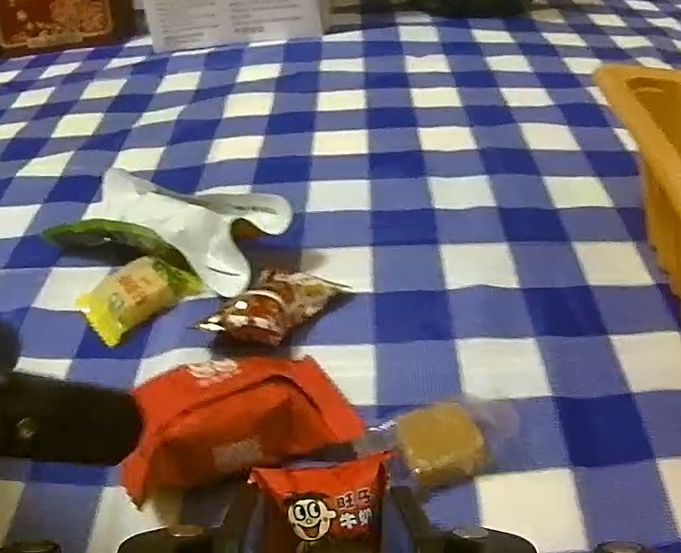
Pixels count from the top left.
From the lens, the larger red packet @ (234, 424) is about 180 millimeters away.
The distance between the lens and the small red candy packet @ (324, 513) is 132 millimeters.
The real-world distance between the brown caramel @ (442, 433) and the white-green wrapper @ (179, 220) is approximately 136 millimeters.
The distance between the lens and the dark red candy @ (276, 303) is 230 millimeters.
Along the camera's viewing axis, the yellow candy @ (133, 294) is 250 millimeters out.
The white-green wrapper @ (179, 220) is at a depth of 264 millimeters.
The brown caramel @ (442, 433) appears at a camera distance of 186 millimeters.
